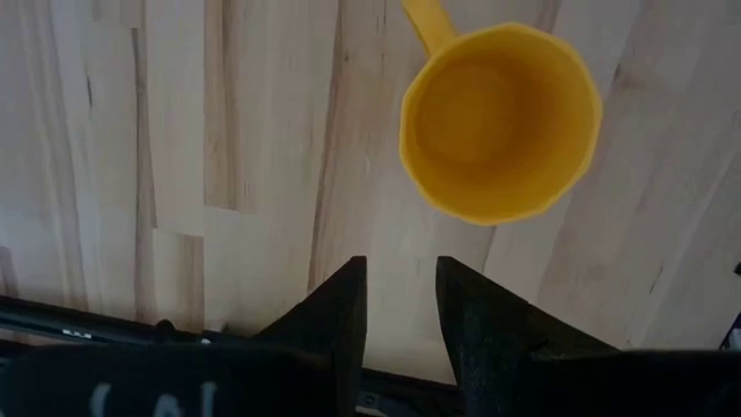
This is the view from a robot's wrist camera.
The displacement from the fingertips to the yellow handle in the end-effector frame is 2 cm to the right, 8 cm up and 9 cm forward.
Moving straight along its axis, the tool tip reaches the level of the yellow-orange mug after 16 cm.
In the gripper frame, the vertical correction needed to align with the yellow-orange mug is 4 cm up.
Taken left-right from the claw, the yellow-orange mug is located 8 cm to the right.
